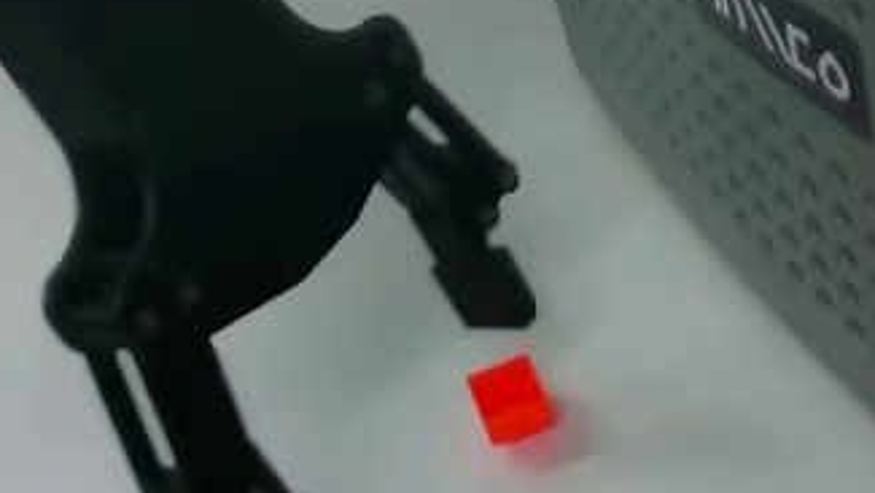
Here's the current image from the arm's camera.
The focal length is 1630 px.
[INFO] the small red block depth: 36.9 centimeters.
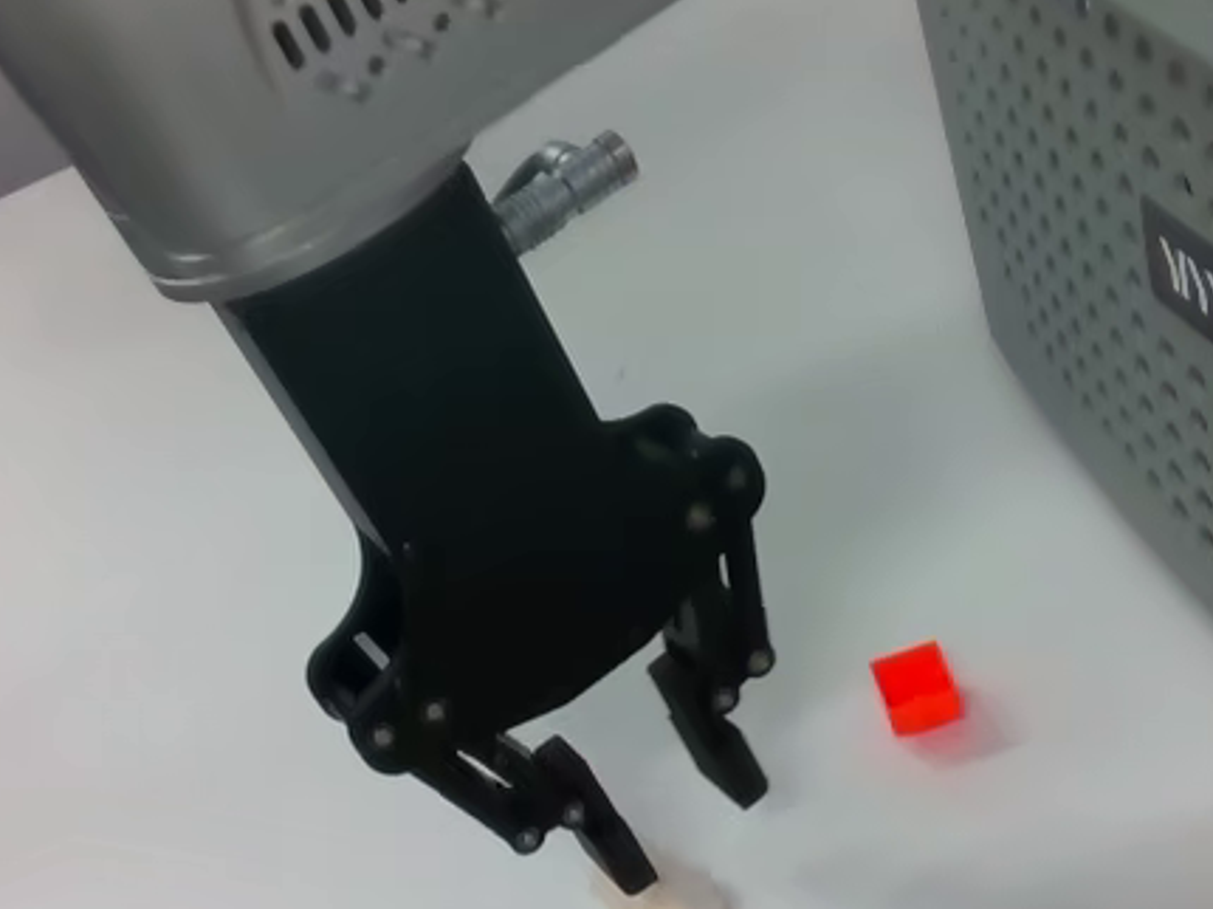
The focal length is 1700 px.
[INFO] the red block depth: 36.8 centimeters.
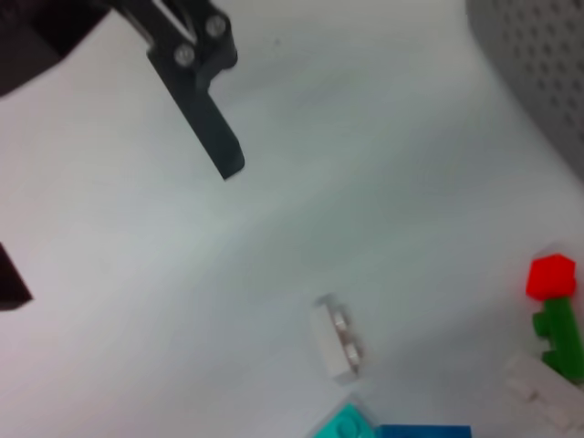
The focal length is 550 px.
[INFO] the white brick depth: 24.4 centimeters.
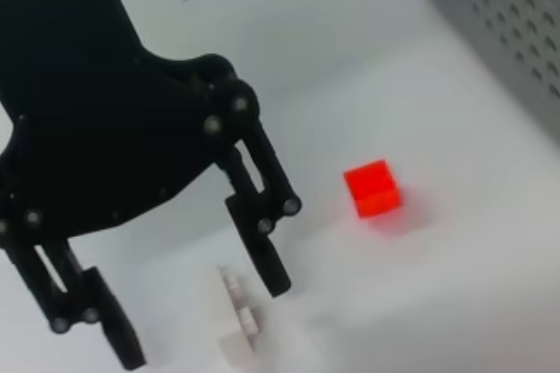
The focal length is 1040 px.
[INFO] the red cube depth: 36.8 centimeters.
